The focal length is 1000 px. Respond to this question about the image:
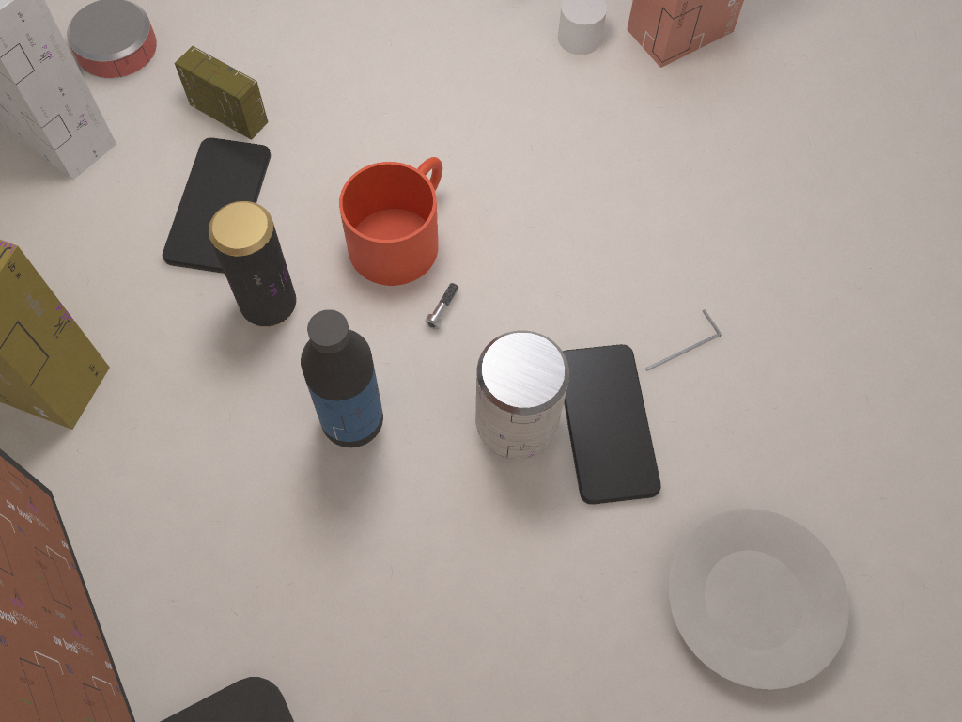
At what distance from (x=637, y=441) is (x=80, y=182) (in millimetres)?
603

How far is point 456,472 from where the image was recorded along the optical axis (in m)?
0.87

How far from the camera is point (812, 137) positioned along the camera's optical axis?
1034 millimetres

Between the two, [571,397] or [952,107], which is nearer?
[571,397]

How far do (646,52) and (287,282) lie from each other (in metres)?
0.48

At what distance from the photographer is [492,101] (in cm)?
104.9

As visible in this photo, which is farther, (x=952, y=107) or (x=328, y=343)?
(x=952, y=107)

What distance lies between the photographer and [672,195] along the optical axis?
100.1 centimetres

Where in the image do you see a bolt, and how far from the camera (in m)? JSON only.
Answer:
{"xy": [442, 307], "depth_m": 0.928}

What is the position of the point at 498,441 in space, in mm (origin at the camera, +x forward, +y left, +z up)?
(848, -15, -68)

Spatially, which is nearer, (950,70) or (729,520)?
(729,520)

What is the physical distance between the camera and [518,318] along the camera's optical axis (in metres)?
0.94

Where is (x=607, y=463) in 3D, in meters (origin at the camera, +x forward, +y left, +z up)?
(0.869, -0.110, -0.089)

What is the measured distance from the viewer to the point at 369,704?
0.79m

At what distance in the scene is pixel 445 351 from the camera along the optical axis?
36.33 inches

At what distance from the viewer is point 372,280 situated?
0.95m

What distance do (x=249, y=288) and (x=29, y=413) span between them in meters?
0.23

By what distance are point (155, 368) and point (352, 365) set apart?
0.25 metres
